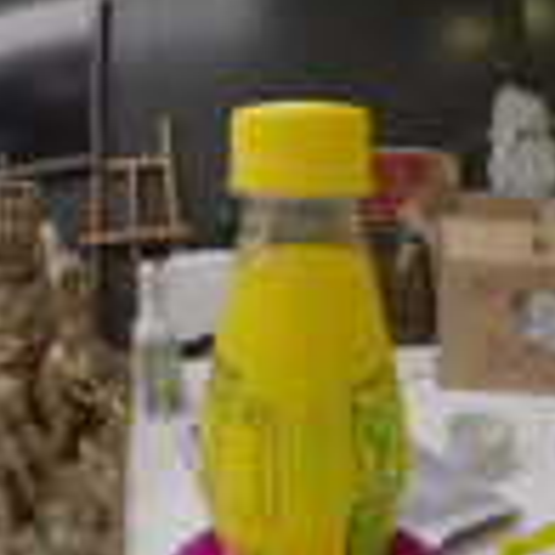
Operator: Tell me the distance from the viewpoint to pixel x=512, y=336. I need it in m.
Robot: 0.72 metres
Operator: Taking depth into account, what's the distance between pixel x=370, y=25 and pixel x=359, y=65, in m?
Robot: 0.24 metres
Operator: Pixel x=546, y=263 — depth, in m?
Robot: 0.68 metres
